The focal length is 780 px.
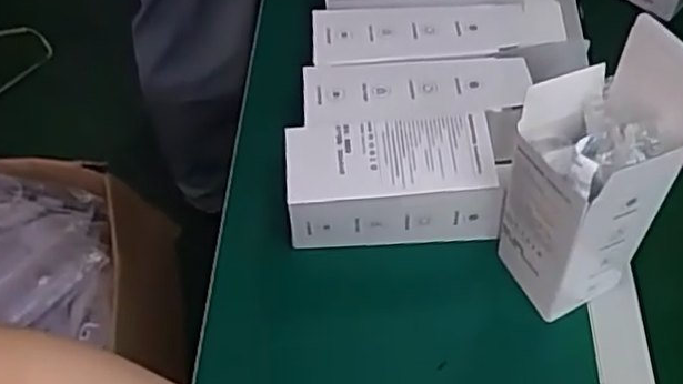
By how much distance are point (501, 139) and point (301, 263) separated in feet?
0.65

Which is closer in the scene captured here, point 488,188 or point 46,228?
point 488,188

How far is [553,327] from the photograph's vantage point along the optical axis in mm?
597

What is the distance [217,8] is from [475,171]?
63.3cm

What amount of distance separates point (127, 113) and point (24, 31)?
0.29 m

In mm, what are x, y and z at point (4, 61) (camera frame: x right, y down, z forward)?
(-767, -302, 1864)

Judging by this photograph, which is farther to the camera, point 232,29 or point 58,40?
point 58,40

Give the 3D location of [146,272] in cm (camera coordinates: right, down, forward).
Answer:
(-27.2, 11.2, 113.8)

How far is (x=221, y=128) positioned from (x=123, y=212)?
237 millimetres

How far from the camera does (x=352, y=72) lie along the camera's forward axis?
0.66 metres

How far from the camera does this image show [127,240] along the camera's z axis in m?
1.14

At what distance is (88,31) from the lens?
180.3cm

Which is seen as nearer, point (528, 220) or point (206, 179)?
point (528, 220)

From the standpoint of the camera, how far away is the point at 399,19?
0.70 m

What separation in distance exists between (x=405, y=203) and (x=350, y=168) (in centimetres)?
5.1

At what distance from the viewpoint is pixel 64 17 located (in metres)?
1.81

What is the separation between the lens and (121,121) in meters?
1.86

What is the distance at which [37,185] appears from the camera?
114.8cm

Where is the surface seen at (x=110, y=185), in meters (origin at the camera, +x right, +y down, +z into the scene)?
(-0.322, -0.010, 1.138)

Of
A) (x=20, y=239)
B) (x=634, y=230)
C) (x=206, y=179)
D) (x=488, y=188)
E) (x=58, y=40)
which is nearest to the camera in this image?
(x=634, y=230)

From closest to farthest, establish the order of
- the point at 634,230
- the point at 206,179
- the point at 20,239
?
the point at 634,230 → the point at 20,239 → the point at 206,179

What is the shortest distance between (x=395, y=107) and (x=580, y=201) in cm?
20.5

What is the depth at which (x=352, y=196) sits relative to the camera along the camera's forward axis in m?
0.59
